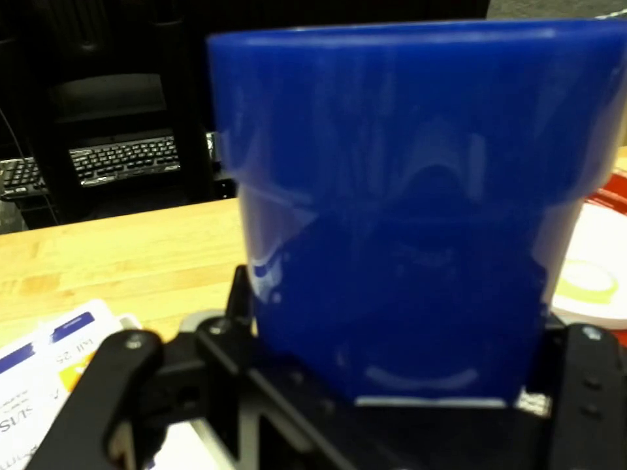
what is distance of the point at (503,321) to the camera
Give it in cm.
10.2

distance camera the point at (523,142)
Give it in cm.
7.8

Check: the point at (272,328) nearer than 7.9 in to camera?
Yes

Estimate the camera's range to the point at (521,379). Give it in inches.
4.7

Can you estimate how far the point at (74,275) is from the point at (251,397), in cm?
41.7

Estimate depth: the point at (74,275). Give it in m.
0.447

